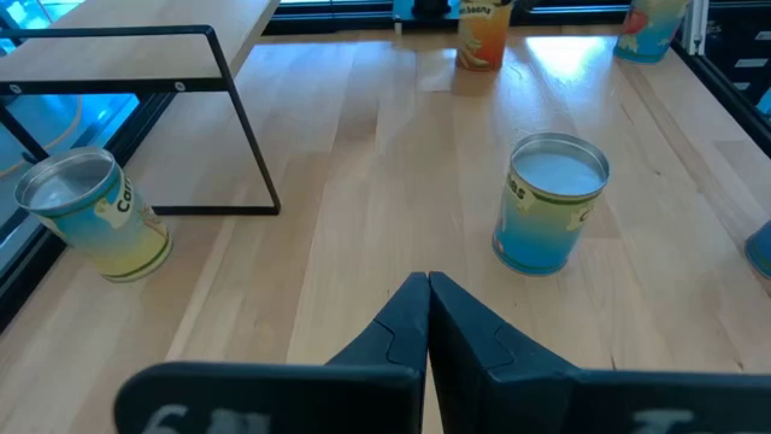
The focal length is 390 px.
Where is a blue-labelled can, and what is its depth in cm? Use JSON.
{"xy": [558, 164], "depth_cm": 28.2}
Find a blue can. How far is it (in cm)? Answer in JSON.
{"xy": [639, 36], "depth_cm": 52.2}
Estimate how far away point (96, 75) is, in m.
0.288
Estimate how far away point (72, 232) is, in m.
0.290
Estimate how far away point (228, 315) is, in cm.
31.8
